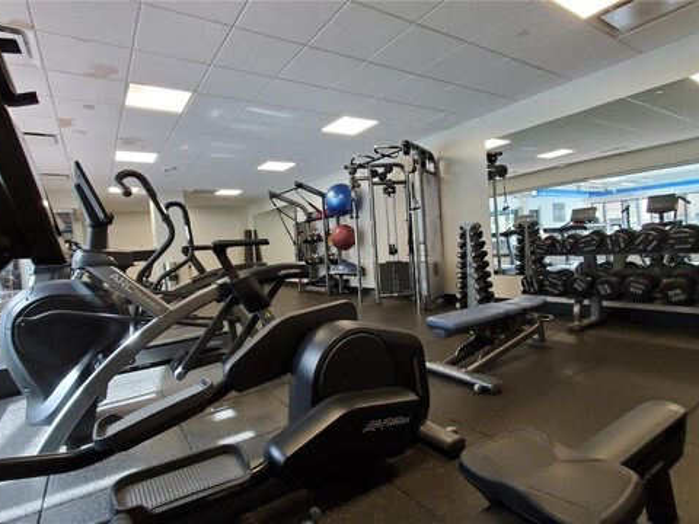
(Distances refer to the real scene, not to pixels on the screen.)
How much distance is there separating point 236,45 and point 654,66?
13.0 ft

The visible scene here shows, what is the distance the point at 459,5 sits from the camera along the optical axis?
2.84 meters

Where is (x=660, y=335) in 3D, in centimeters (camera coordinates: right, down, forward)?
(283, 67, 366)

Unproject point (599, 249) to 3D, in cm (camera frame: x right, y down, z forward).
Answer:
(259, -13, 414)

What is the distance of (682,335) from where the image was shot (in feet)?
11.9

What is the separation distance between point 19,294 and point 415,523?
221 centimetres

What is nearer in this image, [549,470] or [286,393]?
[549,470]

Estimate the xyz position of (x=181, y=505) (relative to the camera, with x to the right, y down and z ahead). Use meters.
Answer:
(-0.56, 0.81, 1.23)

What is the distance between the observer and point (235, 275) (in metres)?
1.95

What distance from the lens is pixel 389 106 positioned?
15.9 feet

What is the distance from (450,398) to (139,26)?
11.2 feet

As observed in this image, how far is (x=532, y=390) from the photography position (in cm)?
253

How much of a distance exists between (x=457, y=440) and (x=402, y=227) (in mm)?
5744

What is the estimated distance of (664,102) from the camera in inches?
163

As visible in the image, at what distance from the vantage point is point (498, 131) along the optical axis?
527 cm

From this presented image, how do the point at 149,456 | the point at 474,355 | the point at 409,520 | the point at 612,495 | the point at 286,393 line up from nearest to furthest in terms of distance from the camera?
the point at 612,495, the point at 409,520, the point at 149,456, the point at 286,393, the point at 474,355

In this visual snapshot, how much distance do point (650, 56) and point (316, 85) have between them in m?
3.27

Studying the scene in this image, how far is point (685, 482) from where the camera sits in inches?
62.4

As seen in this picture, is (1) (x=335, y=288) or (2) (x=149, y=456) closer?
(2) (x=149, y=456)

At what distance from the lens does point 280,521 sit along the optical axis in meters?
1.38

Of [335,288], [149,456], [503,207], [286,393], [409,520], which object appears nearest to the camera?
[409,520]

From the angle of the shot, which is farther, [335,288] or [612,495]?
[335,288]

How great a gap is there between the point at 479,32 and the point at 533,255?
254 centimetres
